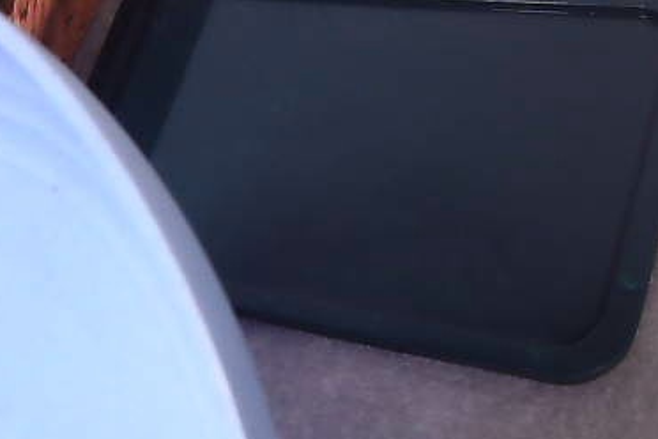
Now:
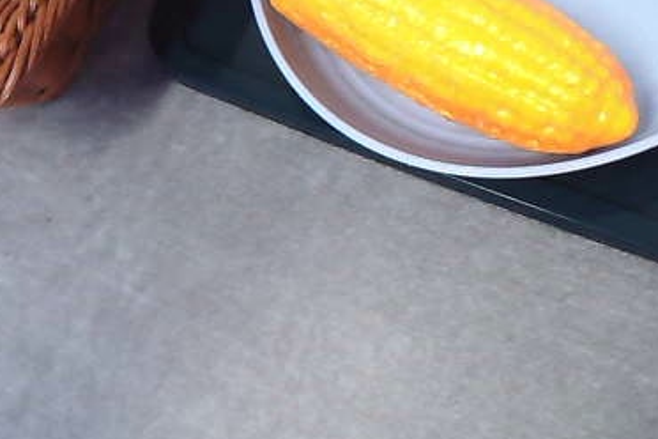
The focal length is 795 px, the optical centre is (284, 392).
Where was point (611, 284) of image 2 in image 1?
[440, 391]
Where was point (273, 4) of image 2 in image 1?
hidden
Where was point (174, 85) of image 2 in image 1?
hidden
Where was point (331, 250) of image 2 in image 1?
hidden
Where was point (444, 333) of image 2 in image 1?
out of view
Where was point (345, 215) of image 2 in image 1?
hidden
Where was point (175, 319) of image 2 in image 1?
out of view
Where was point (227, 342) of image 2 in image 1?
out of view
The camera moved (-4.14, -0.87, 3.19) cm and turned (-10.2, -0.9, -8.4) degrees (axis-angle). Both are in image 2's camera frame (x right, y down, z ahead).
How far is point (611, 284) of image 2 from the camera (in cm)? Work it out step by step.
In image 1: (440, 391)
Lens distortion: small
With the camera's turn undone = (440, 391) rotated by (10.2, 0.9, 8.4) degrees = (464, 273)
Disparity in x = 464 − 611 = -147 px
Pixels from centre = 464 − 284 = 180 px
Depth = (focal length × move right − pixels from centre × move ahead) / disparity = (795 × (-4.14) − 180 × 3.19) / (-147) = (-3291.3 − 574.2) / (-147) = -3865.5 / (-147) = 26.3 cm
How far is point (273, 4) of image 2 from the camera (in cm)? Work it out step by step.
In image 1: hidden, so can't triangulate
Depth ≈ 28.4 cm
